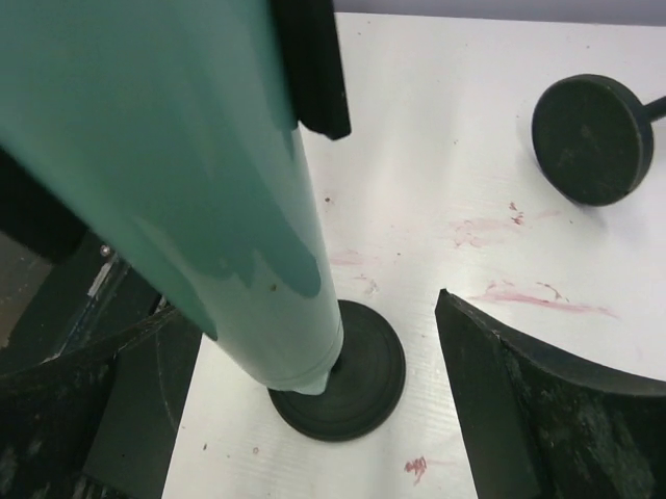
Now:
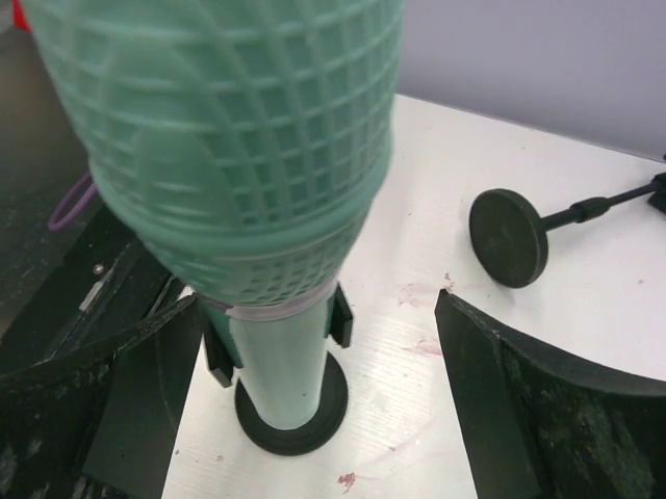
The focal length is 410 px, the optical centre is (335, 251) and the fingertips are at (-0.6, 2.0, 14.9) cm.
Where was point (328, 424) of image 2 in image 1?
[383, 400]
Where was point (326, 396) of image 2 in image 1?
[377, 364]
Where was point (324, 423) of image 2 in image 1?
[377, 399]
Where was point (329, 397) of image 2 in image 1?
[381, 365]
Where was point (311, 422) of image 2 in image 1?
[361, 398]
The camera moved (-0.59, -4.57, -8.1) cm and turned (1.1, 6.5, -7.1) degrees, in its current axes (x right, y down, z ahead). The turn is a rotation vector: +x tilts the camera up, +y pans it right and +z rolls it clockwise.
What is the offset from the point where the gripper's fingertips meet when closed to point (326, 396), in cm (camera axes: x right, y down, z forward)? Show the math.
Same point in image 1: (377, 364)
Lens distortion: small
Corrected for the turn = (377, 364) rotated by (-1.1, -6.5, 7.1) degrees = (316, 374)
Disparity in y = 374 - 396 = -22 px
Pixels from centre = 374 - 251 = 123 px
Depth = (focal length × move down - pixels from centre × move ahead) / disparity = (410 × (-4.57) - 123 × (-8.1)) / (-22) = (-1873.7 - (-996.3)) / (-22) = -877.4 / (-22) = 39.9 cm
Right of the camera = (x - centre x) × depth / focal length = (326 - 335) × 39.9 / 410 = -0.9 cm
Down from the camera = (y - centre y) × depth / focal length = (396 - 251) × 39.9 / 410 = 14.1 cm
From the fingertips = (right, down, depth) - fingertips = (-0.9, 14.1, 39.9) - (-0.6, 2.0, 14.9) = (-0.3, 12.1, 25.0) cm
If I closed now, would that point be between the fingertips? no
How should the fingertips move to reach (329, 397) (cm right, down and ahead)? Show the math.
Same point in image 1: (381, 365)
Lens distortion: small
Corrected for the turn = (381, 365) rotated by (-1.1, -6.5, 7.1) degrees = (320, 375)
Disparity in y = 375 - 397 = -22 px
Pixels from centre = 375 - 251 = 124 px
Depth = (focal length × move down - pixels from centre × move ahead) / disparity = (410 × (-4.57) - 124 × (-8.1)) / (-22) = (-1873.7 - (-1004.4)) / (-22) = -869.3 / (-22) = 39.5 cm
Right of the camera = (x - centre x) × depth / focal length = (329 - 335) × 39.5 / 410 = -0.6 cm
Down from the camera = (y - centre y) × depth / focal length = (397 - 251) × 39.5 / 410 = 14.1 cm
From the fingertips = (right, down, depth) - fingertips = (-0.6, 14.1, 39.5) - (-0.6, 2.0, 14.9) = (0.0, 12.1, 24.6) cm
If I closed now, would that point be between the fingertips? no
